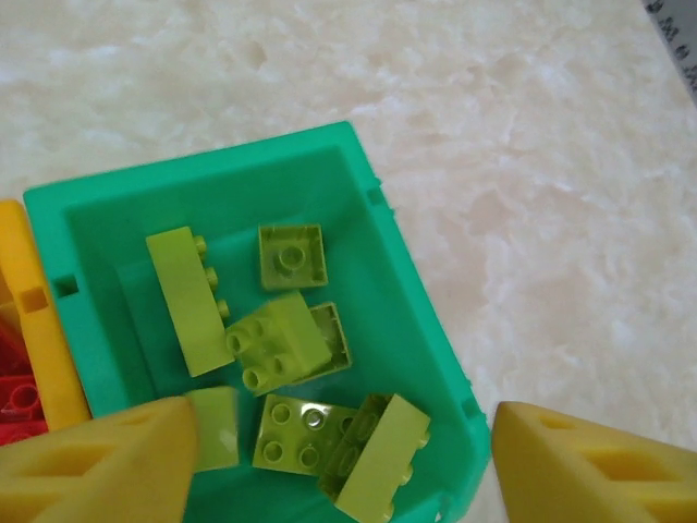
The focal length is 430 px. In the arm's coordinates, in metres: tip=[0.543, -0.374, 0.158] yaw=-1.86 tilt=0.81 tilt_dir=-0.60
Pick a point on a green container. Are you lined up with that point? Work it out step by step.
Green container: at (310, 177)
Where the gripper would land if lowered straight down: (269, 411)
Error right in the image ≈ 0.005 m
Error up in the image ≈ 0.098 m
Image right, in the arm's axes = (cos(yaw), sin(yaw)) = (cos(-1.86), sin(-1.86)) = (-0.285, -0.958)
Image up, in the arm's axes = (-sin(yaw), cos(yaw)) = (0.958, -0.285)
Move = error right * image right + error up * image up = 0.005 * (-0.285, -0.958) + 0.098 * (0.958, -0.285) = (0.092, -0.033) m
Target = tip + move = (0.543, -0.374) + (0.092, -0.033) = (0.635, -0.407) m
Distance to move = sqrt(0.092^2 + (-0.033)^2) = 0.098 m
Lined up (within 0.02 m)? 0.098 >= 0.02, so no
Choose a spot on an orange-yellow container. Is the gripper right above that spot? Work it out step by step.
Orange-yellow container: at (27, 307)
Where the gripper would land if lowered straight down: (269, 411)
Error right in the image ≈ -0.084 m
Error up in the image ≈ 0.030 m
Image right, in the arm's axes = (cos(yaw), sin(yaw)) = (cos(-1.86), sin(-1.86)) = (-0.285, -0.958)
Image up, in the arm's axes = (-sin(yaw), cos(yaw)) = (0.958, -0.285)
Move = error right * image right + error up * image up = -0.084 * (-0.285, -0.958) + 0.030 * (0.958, -0.285) = (0.053, 0.072) m
Target = tip + move = (0.543, -0.374) + (0.053, 0.072) = (0.596, -0.302) m
Distance to move = sqrt(0.053^2 + 0.072^2) = 0.089 m
Lined up (within 0.02 m)? 0.089 >= 0.02, so no
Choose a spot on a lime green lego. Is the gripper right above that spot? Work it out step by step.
Lime green lego: at (368, 465)
Where the gripper would land if lowered straight down: (269, 411)
Error right in the image ≈ 0.034 m
Error up in the image ≈ -0.019 m
Image right, in the arm's axes = (cos(yaw), sin(yaw)) = (cos(-1.86), sin(-1.86)) = (-0.285, -0.958)
Image up, in the arm's axes = (-sin(yaw), cos(yaw)) = (0.958, -0.285)
Move = error right * image right + error up * image up = 0.034 * (-0.285, -0.958) + (-0.019) * (0.958, -0.285) = (-0.028, -0.027) m
Target = tip + move = (0.543, -0.374) + (-0.028, -0.027) = (0.515, -0.401) m
Distance to move = sqrt((-0.028)^2 + (-0.027)^2) = 0.039 m
Lined up (within 0.02 m)? 0.039 >= 0.02, so no
